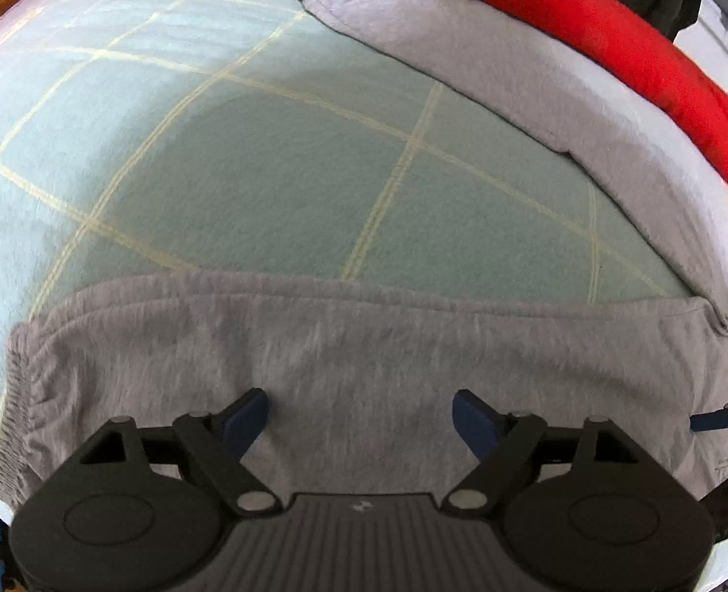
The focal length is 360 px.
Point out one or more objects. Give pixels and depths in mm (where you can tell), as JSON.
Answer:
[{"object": "pale green checked bedcover", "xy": [269, 177], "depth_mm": 204}, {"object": "red garment", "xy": [656, 71]}]

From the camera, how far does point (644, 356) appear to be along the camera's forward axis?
21.1 centimetres

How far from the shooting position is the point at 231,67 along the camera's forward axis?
0.781 ft

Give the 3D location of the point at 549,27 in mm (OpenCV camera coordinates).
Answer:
(311, -458, 418)

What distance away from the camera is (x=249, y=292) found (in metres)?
0.172

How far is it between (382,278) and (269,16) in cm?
31.2

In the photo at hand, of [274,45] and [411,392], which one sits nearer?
[411,392]

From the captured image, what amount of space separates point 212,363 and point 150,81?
24.3 centimetres

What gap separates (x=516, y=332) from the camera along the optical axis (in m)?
0.195

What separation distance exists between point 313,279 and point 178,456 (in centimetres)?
11.2

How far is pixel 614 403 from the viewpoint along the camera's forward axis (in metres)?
0.193

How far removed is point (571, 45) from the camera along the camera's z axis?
43.4 centimetres

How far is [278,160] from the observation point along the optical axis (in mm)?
210

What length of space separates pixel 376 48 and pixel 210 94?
158mm

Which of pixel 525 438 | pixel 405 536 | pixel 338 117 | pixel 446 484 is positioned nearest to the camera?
pixel 405 536

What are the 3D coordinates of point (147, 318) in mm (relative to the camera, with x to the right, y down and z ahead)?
(-107, 10, 155)

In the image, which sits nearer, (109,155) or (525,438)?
(525,438)

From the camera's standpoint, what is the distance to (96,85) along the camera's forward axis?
209mm
